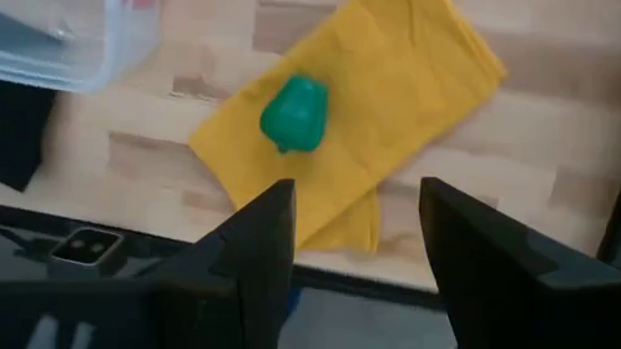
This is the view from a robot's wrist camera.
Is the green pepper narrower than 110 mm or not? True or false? true
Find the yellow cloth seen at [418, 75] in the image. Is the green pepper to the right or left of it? left
